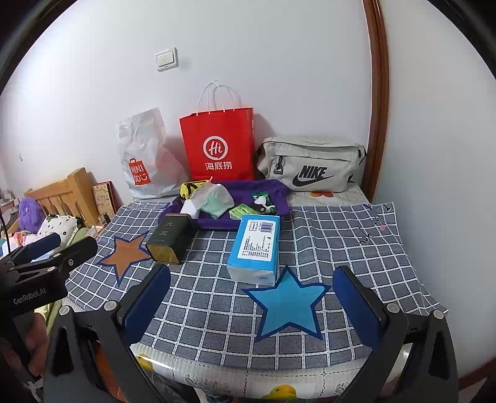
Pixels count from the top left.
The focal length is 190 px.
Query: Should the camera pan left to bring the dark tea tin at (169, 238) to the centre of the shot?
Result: yes
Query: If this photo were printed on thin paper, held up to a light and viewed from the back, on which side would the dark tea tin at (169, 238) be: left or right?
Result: right
